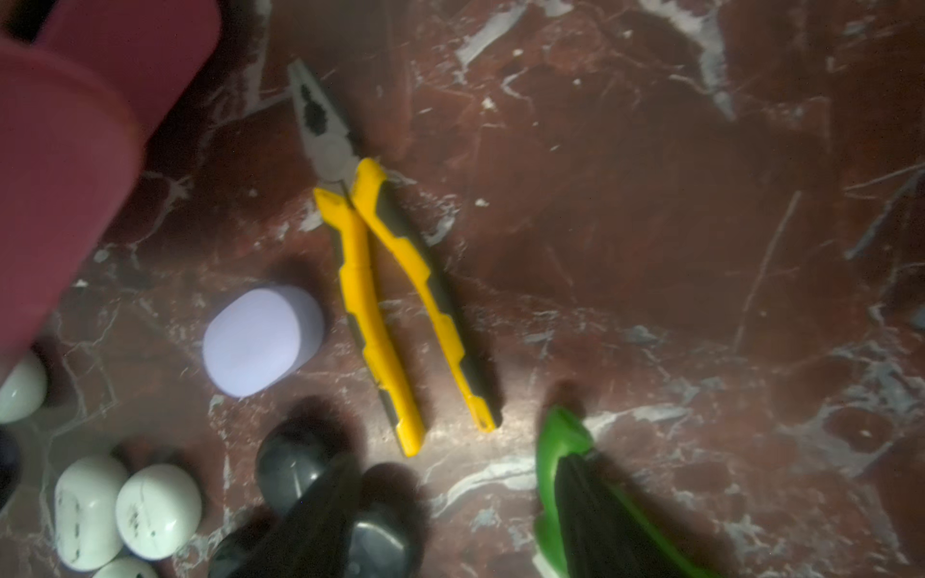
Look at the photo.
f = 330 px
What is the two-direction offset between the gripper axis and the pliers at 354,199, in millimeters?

45 mm left, 55 mm up

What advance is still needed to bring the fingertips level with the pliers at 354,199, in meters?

approx. 0.082 m

